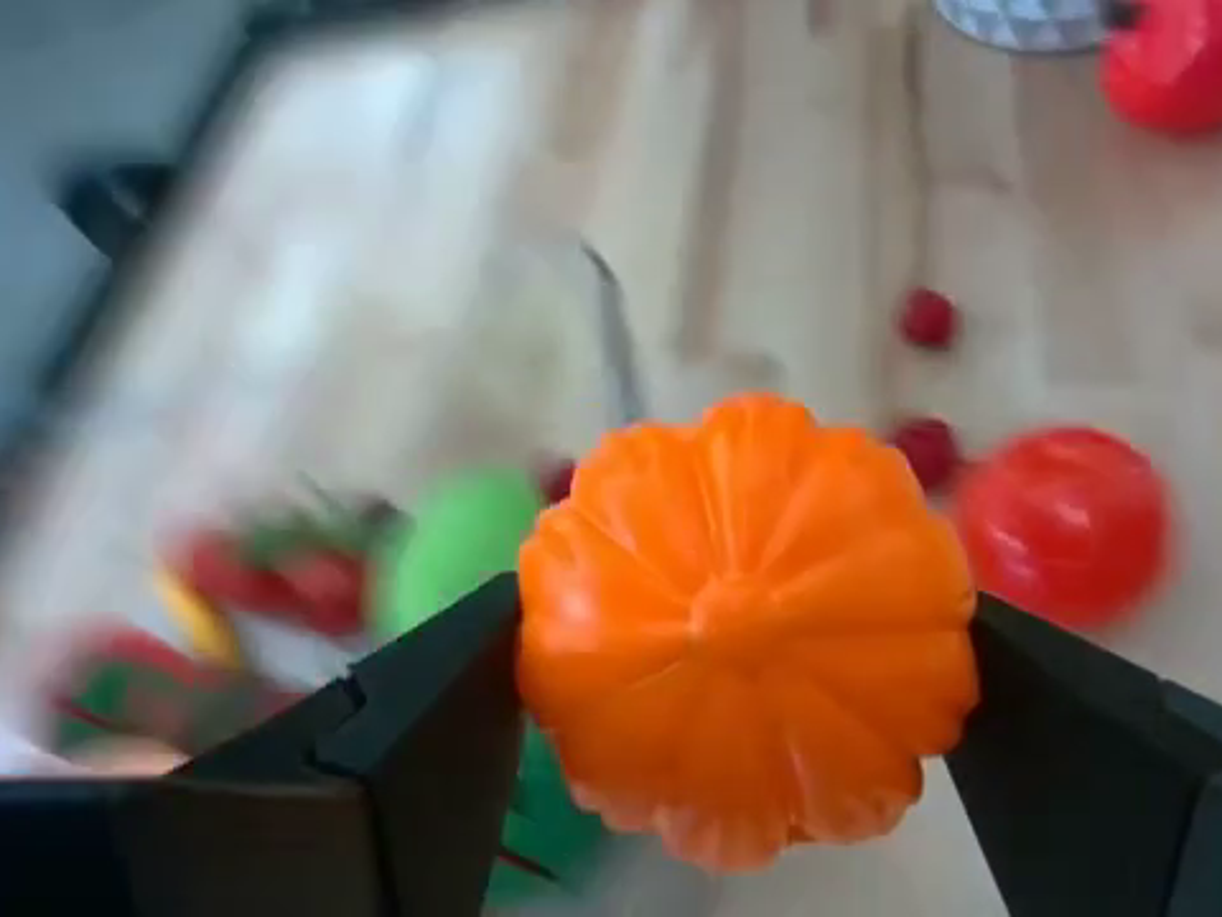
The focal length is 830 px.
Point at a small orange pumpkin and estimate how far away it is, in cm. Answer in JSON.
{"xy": [744, 625], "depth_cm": 7.7}
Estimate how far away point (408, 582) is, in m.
0.243
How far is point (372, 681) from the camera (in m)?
0.073
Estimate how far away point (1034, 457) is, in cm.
20.8
